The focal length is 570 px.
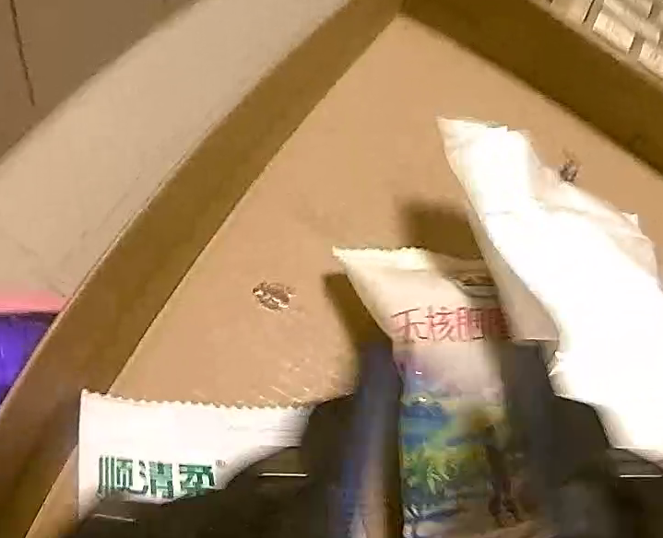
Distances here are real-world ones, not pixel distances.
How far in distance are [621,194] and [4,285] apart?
0.989 m

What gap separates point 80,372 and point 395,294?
8.3 cm

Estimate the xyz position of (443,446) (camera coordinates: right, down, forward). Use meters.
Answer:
(0.026, 0.044, 0.132)

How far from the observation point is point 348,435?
0.098 meters

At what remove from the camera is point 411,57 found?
226mm

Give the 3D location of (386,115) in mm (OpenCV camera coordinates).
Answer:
(20, -57, 206)

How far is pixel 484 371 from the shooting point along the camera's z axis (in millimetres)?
139

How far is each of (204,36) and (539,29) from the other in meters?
1.179

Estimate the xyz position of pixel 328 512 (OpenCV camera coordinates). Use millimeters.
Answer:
(-2, 36, 80)

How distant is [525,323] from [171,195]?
9.2 cm

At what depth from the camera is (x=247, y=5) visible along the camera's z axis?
131.7 cm

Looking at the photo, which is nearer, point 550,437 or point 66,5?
point 550,437

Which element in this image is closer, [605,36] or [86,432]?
[86,432]

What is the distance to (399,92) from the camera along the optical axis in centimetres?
21.4

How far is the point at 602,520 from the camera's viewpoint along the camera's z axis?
72 mm

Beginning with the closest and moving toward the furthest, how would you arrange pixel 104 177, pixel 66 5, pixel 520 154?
pixel 520 154, pixel 66 5, pixel 104 177

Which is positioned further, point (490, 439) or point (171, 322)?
point (171, 322)

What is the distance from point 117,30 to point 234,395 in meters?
1.159

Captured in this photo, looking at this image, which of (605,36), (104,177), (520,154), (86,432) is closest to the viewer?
(86,432)

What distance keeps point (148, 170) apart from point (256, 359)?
991 mm

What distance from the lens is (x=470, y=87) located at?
0.225 meters

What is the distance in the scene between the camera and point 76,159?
1.033 m

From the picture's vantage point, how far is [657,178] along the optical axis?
23.0 centimetres
